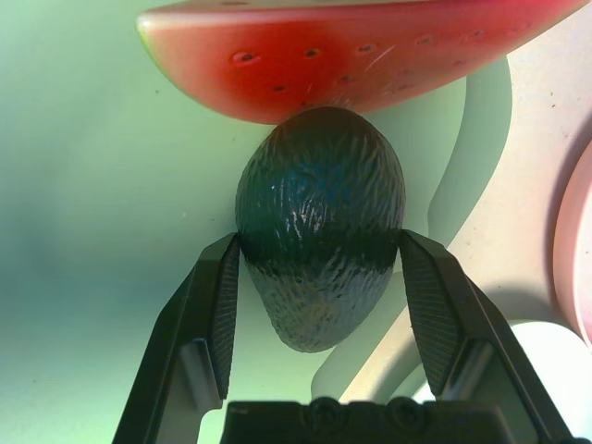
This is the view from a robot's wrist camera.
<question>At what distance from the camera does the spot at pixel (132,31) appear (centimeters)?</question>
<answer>12.0 cm.</answer>
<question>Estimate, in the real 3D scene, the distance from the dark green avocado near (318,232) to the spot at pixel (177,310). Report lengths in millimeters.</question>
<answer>43 mm.</answer>
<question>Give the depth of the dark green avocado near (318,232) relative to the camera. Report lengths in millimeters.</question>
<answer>104 mm.</answer>
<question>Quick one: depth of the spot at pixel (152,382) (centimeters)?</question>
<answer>7.1 cm.</answer>
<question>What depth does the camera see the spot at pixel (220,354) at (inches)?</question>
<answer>3.5 in.</answer>
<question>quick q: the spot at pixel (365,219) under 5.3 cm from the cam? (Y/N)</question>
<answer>N.</answer>
